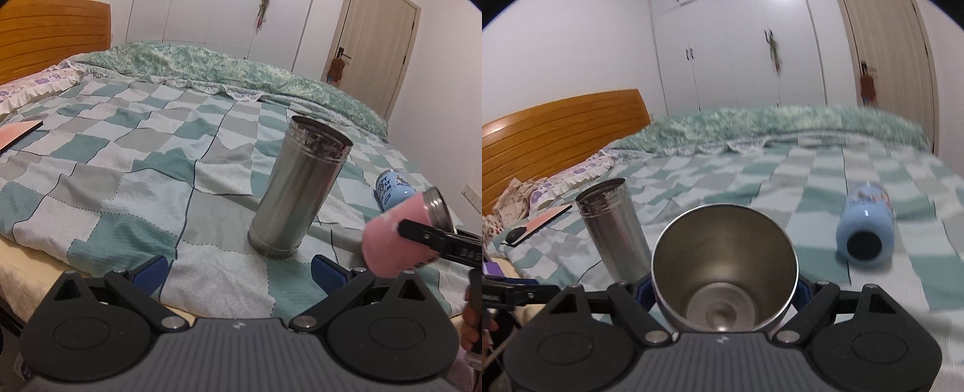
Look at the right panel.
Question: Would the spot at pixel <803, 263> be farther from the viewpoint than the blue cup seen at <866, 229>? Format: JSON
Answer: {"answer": true}

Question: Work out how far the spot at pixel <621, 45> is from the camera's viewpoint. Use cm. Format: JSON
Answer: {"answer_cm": 156.6}

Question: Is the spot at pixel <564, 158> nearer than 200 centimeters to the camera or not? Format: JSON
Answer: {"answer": true}

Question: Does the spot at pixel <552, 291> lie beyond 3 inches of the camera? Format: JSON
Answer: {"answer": true}

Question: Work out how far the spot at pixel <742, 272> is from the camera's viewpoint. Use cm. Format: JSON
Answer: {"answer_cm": 14.6}

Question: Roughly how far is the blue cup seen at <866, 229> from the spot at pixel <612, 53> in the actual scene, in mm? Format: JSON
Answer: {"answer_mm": 2369}

